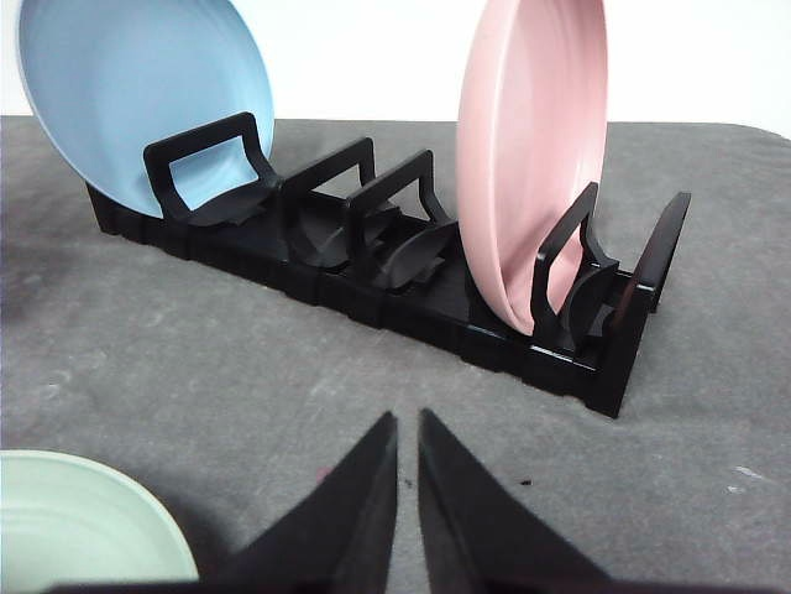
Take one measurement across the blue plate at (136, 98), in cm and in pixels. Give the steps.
Physical size ≈ 18.9 cm
Edges: (31, 108), (272, 108)
Size in pixels = 272 - 31 = 241 px
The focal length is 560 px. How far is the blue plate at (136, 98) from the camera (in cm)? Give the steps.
Depth = focal length · physical size / size in pixels = 560 · 18.9 / 241 = 43.9 cm
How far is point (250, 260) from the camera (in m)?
0.378
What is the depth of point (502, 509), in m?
0.073
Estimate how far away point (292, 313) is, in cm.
35.5
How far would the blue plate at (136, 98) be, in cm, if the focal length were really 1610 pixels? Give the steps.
Depth = focal length · physical size / size in pixels = 1610 · 18.9 / 241 = 126.3 cm
